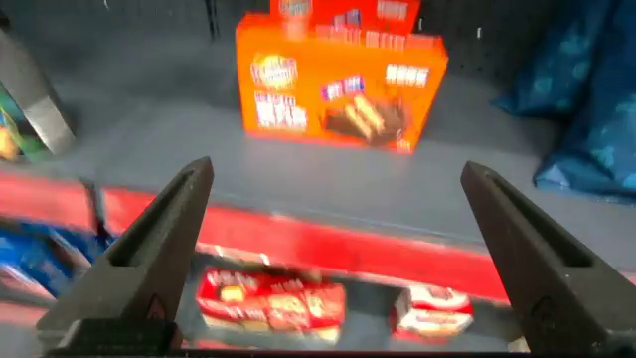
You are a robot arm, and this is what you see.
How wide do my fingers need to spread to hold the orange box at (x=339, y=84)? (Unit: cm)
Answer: About 10.6cm.
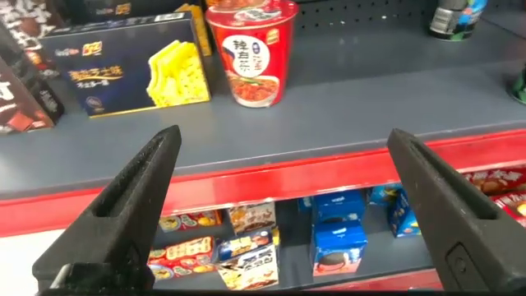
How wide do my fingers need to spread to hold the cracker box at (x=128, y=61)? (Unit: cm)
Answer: About 10.6cm.
